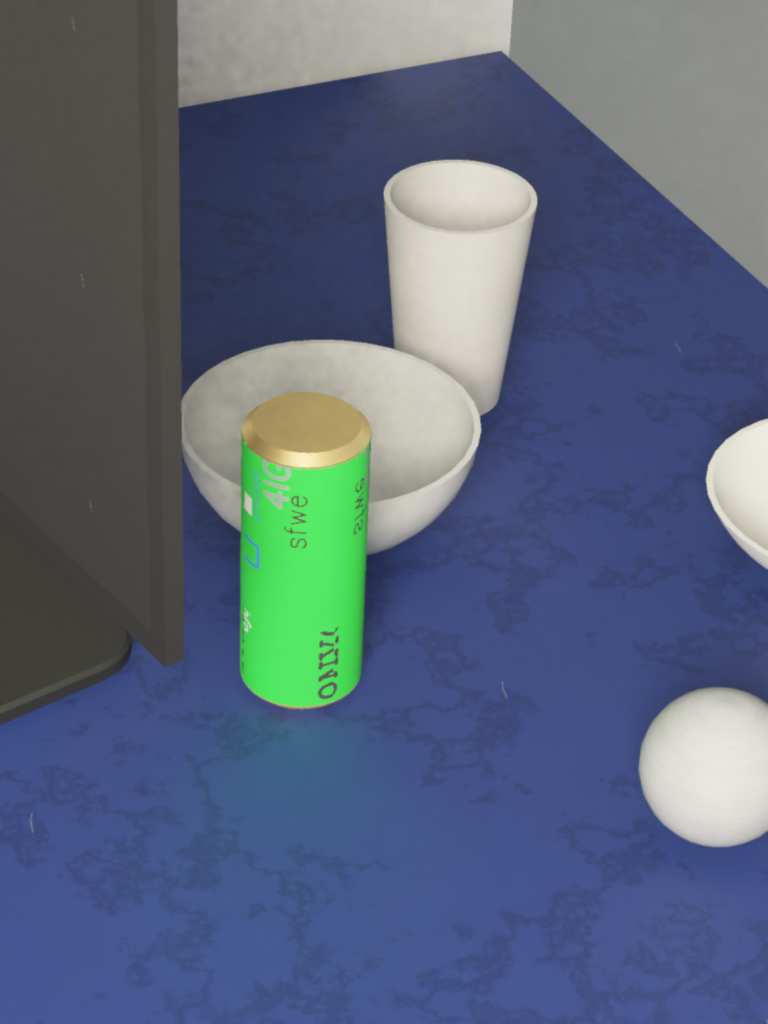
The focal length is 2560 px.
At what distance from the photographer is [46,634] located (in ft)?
3.692

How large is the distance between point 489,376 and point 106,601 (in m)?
0.398

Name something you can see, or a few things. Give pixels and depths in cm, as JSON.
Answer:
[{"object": "can", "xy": [303, 548], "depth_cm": 105.1}]

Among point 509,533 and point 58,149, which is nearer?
point 58,149

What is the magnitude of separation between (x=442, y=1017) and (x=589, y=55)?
2.278 metres

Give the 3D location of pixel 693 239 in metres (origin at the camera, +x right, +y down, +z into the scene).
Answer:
(0.175, -0.154, 1.452)

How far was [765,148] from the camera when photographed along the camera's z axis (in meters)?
2.927

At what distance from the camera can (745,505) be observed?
4.001ft

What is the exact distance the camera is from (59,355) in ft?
2.926

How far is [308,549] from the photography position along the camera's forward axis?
1.051 metres

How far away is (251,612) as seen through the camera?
108.4 centimetres

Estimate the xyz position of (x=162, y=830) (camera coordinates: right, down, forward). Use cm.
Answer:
(-9.0, 12.9, 104.1)

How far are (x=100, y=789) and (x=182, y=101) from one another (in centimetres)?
62.8

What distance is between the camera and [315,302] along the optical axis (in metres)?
1.381

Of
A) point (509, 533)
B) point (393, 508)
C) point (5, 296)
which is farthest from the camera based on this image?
point (509, 533)

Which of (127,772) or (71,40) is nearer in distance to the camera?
(71,40)

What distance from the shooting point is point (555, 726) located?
3.620ft

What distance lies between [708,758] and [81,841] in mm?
254
